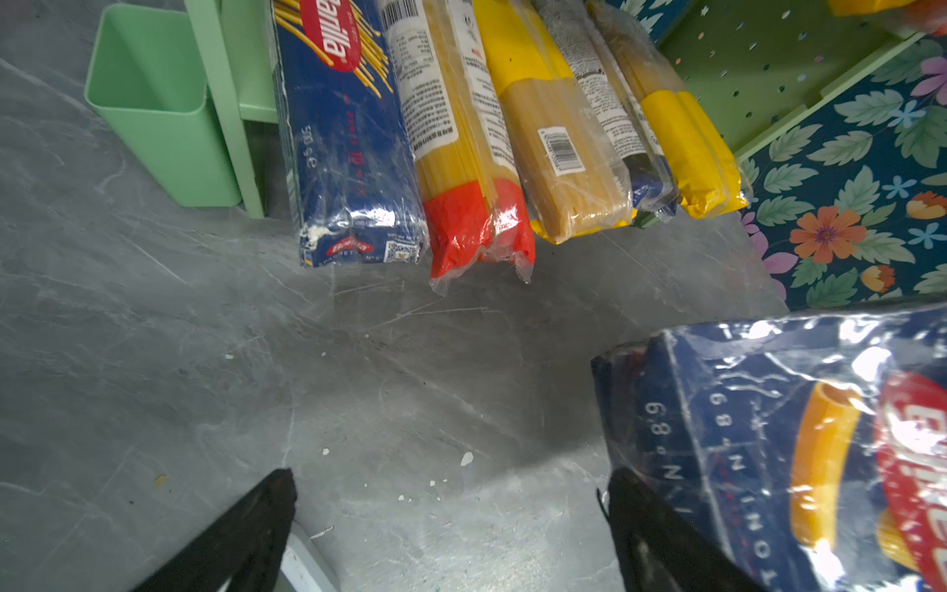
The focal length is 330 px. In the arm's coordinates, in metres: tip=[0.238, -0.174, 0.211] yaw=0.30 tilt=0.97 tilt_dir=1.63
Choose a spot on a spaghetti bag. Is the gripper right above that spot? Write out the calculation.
Spaghetti bag: at (471, 194)
Going straight down, the gripper lands at: (367, 482)
Gap right in the picture ≈ 0.025 m
Gap up in the picture ≈ 0.142 m
Picture right, in the arm's axes = (cos(yaw), sin(yaw)) = (cos(0.30), sin(0.30)) = (0.955, 0.296)
Picture up, in the arm's axes = (-sin(yaw), cos(yaw)) = (-0.296, 0.955)
Move = gap right * picture right + gap up * picture up = 0.025 * (0.955, 0.296) + 0.142 * (-0.296, 0.955) = (-0.018, 0.143) m
Target = tip + move = (0.238, -0.174) + (-0.018, 0.143) = (0.220, -0.031) m
Distance to move = sqrt((-0.018)^2 + 0.143^2) = 0.144 m
Lined up (within 0.02 m)? 0.144 >= 0.02, so no
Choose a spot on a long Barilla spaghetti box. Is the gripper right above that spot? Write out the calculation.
Long Barilla spaghetti box: at (356, 206)
Going straight down, the gripper lands at: (367, 482)
Gap right in the picture ≈ -0.036 m
Gap up in the picture ≈ 0.113 m
Picture right, in the arm's axes = (cos(yaw), sin(yaw)) = (cos(0.30), sin(0.30)) = (0.955, 0.296)
Picture up, in the arm's axes = (-sin(yaw), cos(yaw)) = (-0.296, 0.955)
Move = gap right * picture right + gap up * picture up = -0.036 * (0.955, 0.296) + 0.113 * (-0.296, 0.955) = (-0.068, 0.097) m
Target = tip + move = (0.238, -0.174) + (-0.068, 0.097) = (0.170, -0.077) m
Distance to move = sqrt((-0.068)^2 + 0.097^2) = 0.118 m
Lined up (within 0.02 m)? 0.118 >= 0.02, so no
